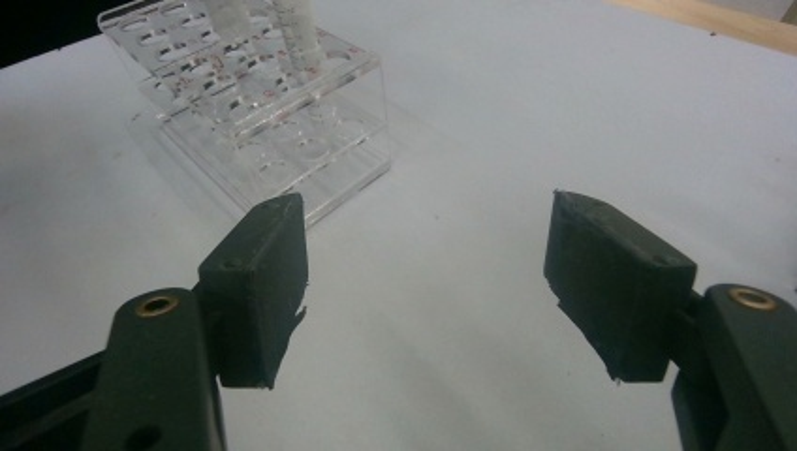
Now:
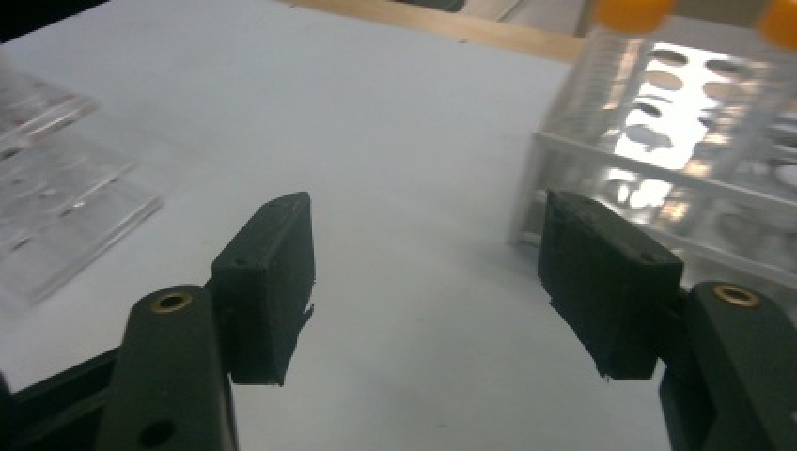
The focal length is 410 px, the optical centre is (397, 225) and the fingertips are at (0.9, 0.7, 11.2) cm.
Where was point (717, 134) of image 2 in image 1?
out of view
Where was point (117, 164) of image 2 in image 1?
[369, 122]
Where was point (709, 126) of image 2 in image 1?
out of view
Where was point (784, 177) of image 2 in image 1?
out of view
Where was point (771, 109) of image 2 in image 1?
out of view
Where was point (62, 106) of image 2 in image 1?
[350, 60]
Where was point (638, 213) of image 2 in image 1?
out of view
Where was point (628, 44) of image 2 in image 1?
out of view
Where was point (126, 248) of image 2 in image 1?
[359, 209]
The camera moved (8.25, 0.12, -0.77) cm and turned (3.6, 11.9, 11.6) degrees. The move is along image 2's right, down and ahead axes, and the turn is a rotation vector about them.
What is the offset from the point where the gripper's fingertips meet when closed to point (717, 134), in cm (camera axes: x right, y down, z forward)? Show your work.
In image 1: out of view, so can't triangulate
Depth: about 15.7 cm
Right of the camera = (x - centre x) * depth / focal length = (717 - 397) * 15.7 / 410 = 12.3 cm
Down from the camera = (y - centre y) * depth / focal length = (134 - 225) * 15.7 / 410 = -3.5 cm
From the fingertips = (right, down, depth) - fingertips = (12.3, -3.5, 15.7) - (0.9, 0.7, 11.2) = (11.4, -4.2, 4.5) cm
If I closed now, would that point be between the fingertips? no
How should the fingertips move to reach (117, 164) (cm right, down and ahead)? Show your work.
In image 1: (369, 122)
Lens distortion: small
Without the rotation = (369, 122) rotated by (-3.6, -11.9, -11.6) degrees = (264, 162)
Shift in x = 264 - 117 = 147 px
Pixels from centre = 264 - 397 = -133 px
Depth = (focal length * move right - pixels from centre * move ahead) / shift = (410 * 8.25 - (-133) * (-0.77)) / 147 = (3382.5 - 102.41) / 147 = 3280.09 / 147 = 22.3 cm
Right of the camera: about -15.4 cm
Down from the camera: about -3.3 cm
From the fingertips = (right, down, depth) - fingertips = (-15.4, -3.3, 22.3) - (0.9, 0.7, 11.2) = (-16.3, -4.0, 11.1) cm
If I closed now, would that point be between the fingertips? no
